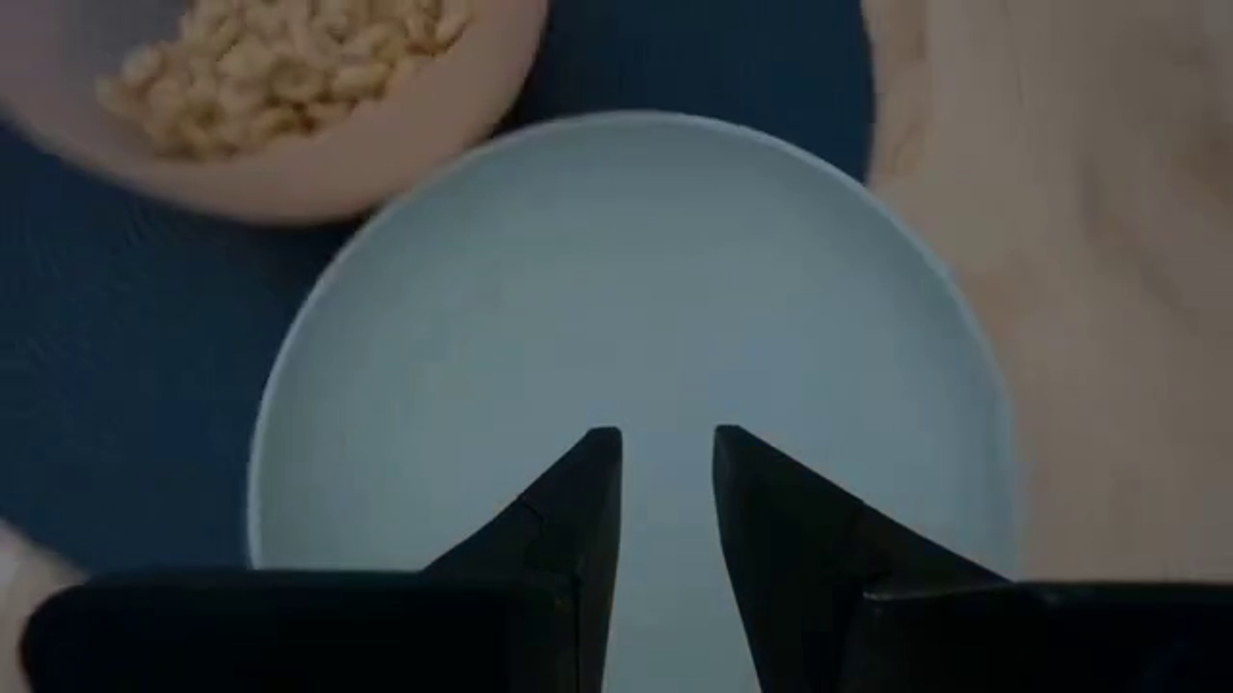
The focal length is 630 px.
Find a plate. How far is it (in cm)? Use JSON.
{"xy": [644, 278], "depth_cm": 20.4}
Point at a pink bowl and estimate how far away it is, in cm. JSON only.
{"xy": [318, 179], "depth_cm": 18.0}
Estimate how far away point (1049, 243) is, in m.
0.204
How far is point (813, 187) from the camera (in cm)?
19.8
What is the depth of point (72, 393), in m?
0.213
